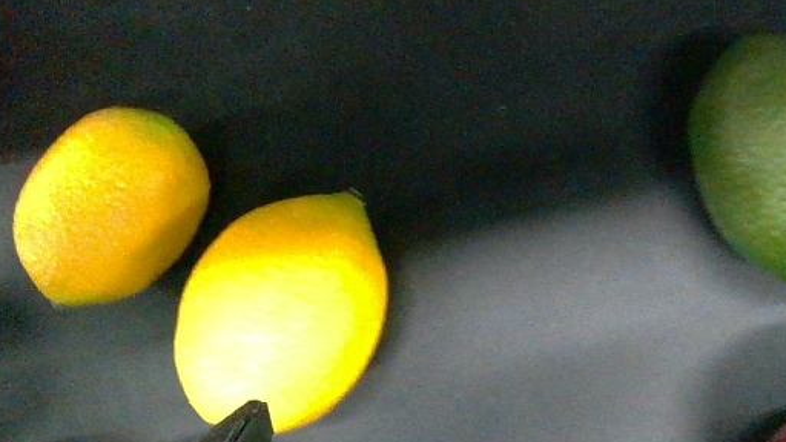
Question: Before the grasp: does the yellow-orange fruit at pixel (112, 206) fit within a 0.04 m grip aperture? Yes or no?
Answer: No.

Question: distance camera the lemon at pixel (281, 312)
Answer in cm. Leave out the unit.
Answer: 18.5

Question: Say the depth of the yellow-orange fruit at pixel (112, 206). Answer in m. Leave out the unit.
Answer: 0.203

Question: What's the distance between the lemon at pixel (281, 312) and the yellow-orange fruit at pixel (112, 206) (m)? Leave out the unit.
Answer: 0.074

